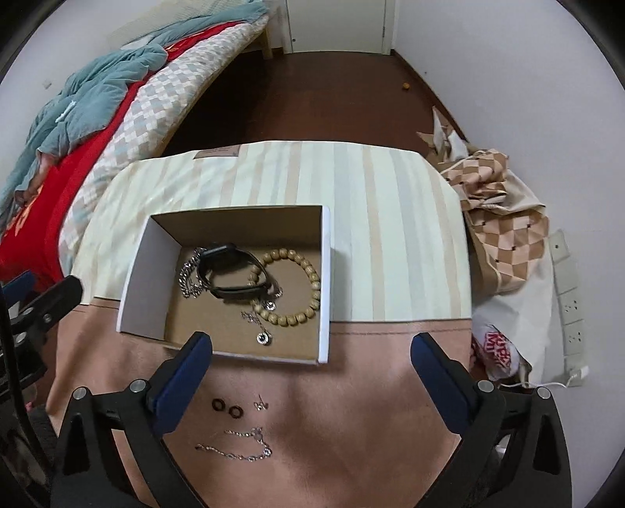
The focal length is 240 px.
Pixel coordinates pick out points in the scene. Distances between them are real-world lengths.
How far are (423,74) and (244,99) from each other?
1.163 m

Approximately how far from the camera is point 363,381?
0.198 meters

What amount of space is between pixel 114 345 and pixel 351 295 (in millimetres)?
296

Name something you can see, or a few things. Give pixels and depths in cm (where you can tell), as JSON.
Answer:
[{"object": "bead bracelet", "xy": [312, 306]}, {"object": "striped cushion", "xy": [390, 219], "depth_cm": 25.7}, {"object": "cardboard box", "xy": [326, 273], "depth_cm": 16.4}]

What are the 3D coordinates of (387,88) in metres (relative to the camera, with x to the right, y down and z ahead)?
(0.483, -1.114, 1.154)

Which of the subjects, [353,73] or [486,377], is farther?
[353,73]

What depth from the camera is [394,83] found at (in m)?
1.186

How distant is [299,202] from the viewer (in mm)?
275

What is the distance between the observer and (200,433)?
7.11 inches

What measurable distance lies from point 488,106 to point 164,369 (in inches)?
45.59

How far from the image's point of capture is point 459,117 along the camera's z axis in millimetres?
850

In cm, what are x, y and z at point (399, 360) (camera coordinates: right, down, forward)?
(8.3, 8.9, 20.2)

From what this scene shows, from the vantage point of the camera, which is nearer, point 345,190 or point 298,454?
point 298,454

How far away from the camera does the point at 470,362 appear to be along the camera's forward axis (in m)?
0.528

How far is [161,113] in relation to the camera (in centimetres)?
42.5

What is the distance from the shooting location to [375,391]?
0.193 m

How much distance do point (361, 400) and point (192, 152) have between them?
1.356 ft

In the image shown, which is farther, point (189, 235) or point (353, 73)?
point (353, 73)
